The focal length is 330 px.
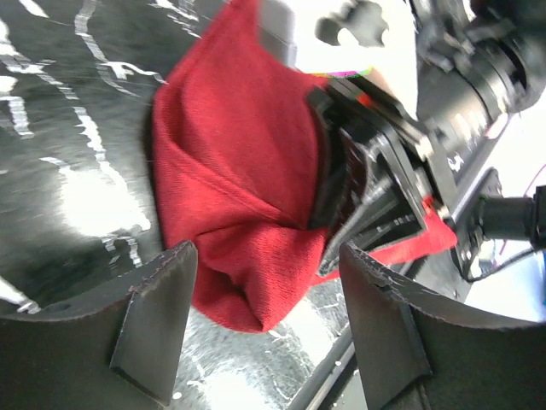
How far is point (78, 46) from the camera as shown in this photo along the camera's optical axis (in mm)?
163

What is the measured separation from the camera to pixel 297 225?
0.24 m

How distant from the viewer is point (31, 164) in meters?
0.15

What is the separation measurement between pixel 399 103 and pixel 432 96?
0.03m

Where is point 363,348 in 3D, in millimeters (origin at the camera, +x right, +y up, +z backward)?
(30, -48, -113)

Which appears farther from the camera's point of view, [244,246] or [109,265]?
[244,246]

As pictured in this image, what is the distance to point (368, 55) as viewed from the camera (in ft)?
0.43

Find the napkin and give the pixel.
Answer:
[231,283]

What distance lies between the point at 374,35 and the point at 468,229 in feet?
1.33

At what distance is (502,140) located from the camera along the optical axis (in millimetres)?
568

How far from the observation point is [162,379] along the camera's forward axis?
0.10m

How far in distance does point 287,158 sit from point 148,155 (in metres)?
0.10

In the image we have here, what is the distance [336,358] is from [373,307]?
21.4cm

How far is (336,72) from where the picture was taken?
0.13m

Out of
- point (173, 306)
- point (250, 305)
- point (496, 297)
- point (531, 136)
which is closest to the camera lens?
point (173, 306)

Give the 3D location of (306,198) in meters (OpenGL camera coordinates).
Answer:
(0.024, 0.007, -0.252)

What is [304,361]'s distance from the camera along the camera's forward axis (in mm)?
263

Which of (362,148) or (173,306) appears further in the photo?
(362,148)
